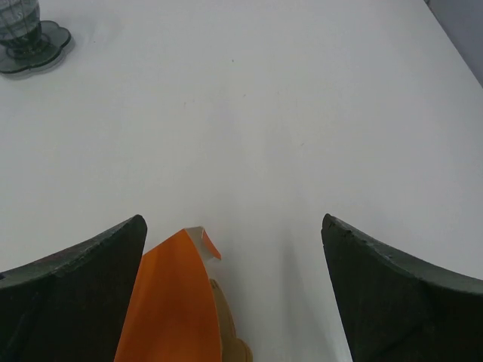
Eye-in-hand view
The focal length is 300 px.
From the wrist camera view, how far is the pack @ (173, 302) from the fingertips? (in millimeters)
Approx. 47 millimetres

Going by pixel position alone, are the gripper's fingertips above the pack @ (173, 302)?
Yes

